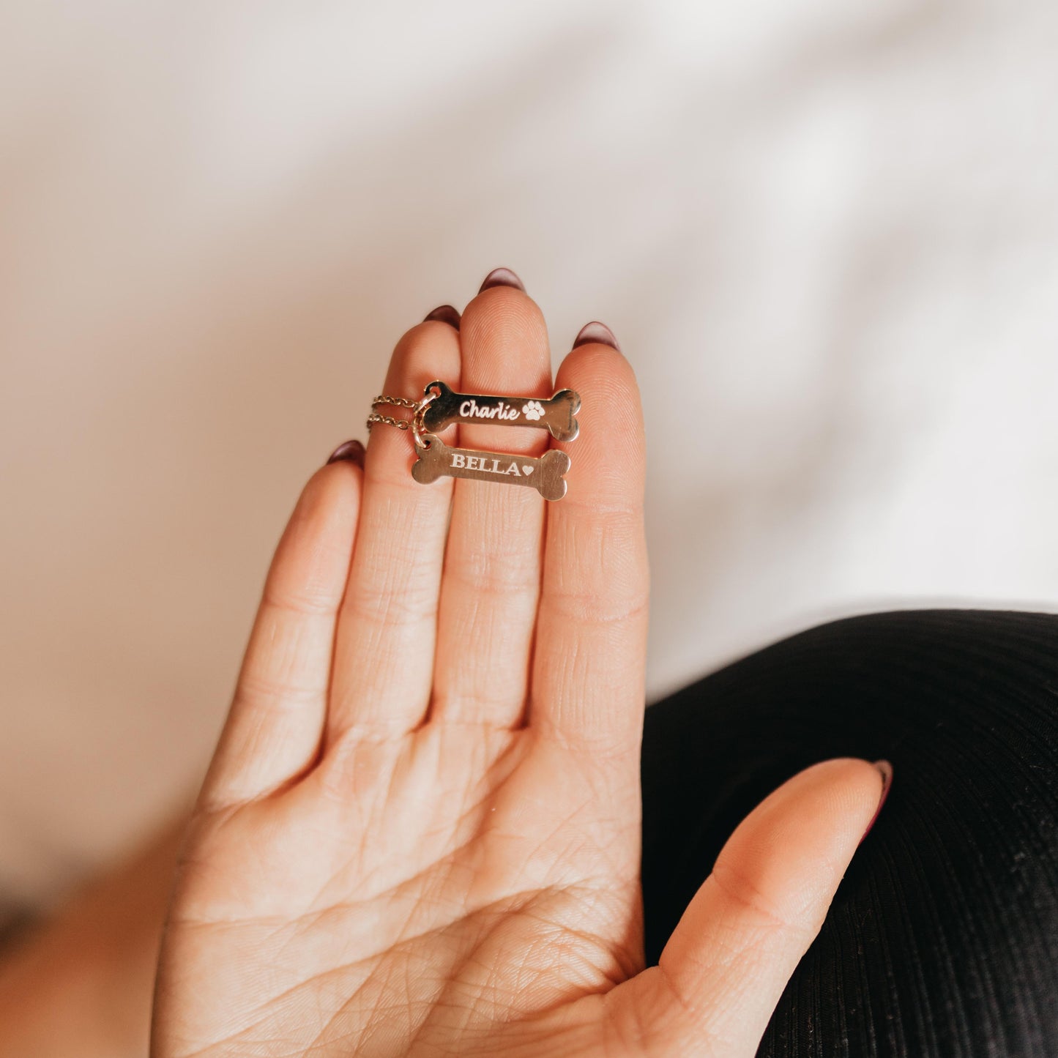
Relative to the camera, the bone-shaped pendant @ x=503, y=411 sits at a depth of 6.6 in.
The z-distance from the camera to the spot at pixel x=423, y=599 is 7.2 in.
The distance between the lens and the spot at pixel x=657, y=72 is 7.9 in.
